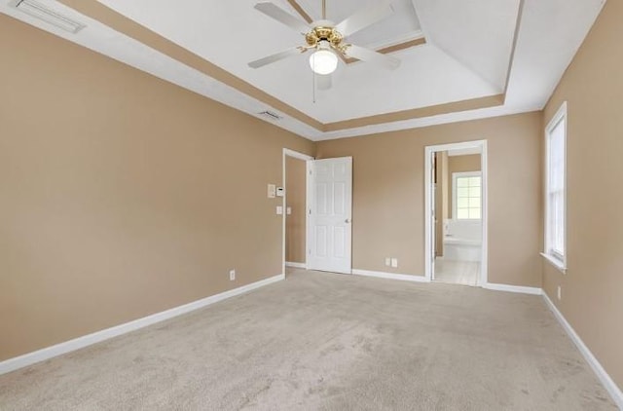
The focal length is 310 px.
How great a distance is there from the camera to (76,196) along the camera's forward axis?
257 cm

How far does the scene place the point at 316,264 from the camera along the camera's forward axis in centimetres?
587

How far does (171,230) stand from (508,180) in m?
4.52

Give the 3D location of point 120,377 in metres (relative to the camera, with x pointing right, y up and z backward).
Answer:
(-1.34, -1.20, -2.15)

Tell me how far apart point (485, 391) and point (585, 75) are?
99.7 inches

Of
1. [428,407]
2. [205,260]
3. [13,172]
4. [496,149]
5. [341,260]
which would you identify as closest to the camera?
[428,407]

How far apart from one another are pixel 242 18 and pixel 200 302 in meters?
3.12

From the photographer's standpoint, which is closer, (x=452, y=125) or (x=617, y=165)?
(x=617, y=165)

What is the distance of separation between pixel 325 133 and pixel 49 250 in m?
4.24

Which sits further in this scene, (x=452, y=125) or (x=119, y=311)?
(x=452, y=125)

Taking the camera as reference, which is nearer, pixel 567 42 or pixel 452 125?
pixel 567 42

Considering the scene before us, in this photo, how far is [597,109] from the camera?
2.22 meters

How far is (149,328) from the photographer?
9.86 ft

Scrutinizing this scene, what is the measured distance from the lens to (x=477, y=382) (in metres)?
2.10

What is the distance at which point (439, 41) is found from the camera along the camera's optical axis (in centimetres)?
344

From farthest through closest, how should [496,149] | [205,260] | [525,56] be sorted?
[496,149]
[205,260]
[525,56]

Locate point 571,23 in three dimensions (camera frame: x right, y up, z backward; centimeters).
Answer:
(192, 134, -226)

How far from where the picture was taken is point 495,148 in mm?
4477

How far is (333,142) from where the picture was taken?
231 inches

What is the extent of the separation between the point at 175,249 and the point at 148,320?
0.75 meters

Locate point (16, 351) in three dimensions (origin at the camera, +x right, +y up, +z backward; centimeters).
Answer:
(-216, -106, -224)

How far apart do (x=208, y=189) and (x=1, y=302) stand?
206 cm

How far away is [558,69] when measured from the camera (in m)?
2.97
